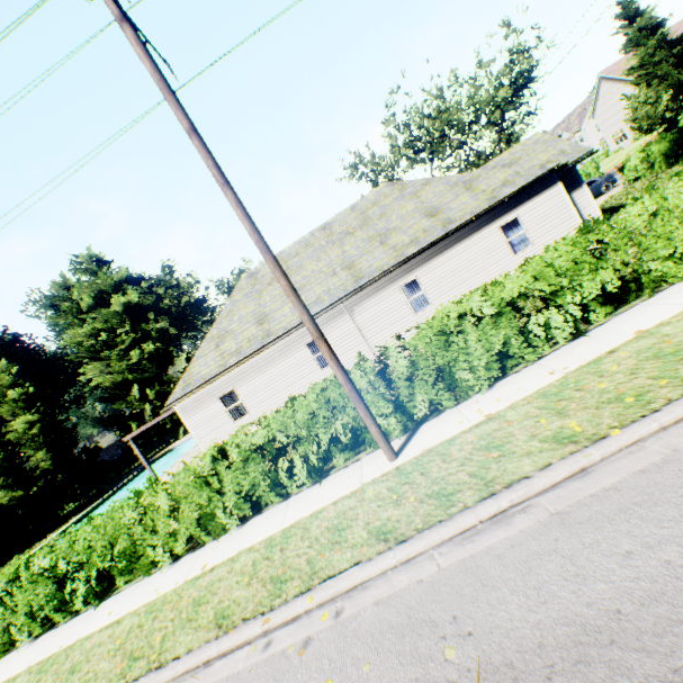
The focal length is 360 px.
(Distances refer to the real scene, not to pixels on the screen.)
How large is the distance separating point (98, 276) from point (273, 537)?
1845 inches

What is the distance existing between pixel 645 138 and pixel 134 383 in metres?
74.3

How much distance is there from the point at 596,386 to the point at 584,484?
6.29ft

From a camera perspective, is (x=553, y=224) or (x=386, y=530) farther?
(x=553, y=224)

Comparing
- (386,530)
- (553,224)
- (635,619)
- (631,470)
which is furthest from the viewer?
(553,224)

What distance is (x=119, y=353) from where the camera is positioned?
43.4 metres

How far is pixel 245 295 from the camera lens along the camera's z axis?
20.1 m

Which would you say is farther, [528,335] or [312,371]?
[312,371]

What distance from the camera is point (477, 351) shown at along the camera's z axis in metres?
7.17

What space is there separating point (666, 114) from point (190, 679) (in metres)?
51.2

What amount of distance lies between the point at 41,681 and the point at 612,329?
12.2 meters

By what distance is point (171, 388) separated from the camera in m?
43.6

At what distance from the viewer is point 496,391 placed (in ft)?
22.9

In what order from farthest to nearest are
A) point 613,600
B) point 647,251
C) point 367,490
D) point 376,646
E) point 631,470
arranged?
point 647,251 → point 367,490 → point 631,470 → point 376,646 → point 613,600

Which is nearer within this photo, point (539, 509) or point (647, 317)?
point (539, 509)

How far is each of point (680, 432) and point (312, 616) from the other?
4.67 metres

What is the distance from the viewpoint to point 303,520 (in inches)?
257

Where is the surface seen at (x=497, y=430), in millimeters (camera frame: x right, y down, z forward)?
(2441, 1390, 5670)

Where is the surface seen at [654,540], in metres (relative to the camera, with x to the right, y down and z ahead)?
(2.60, 1.66, 3.03)

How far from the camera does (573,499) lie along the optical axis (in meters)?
3.87

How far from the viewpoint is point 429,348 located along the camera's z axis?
7.23m

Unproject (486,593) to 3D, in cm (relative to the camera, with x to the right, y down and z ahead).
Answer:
(137, 238, 342)

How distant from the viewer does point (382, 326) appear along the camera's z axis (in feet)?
54.3
